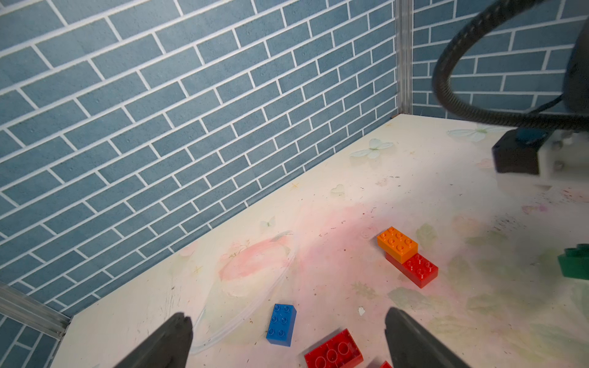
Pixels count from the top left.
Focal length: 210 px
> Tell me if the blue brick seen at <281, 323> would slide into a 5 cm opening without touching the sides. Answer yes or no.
Yes
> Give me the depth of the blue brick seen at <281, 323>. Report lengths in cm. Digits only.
30.0
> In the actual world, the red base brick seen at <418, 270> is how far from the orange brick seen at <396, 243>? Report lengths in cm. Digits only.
4.1
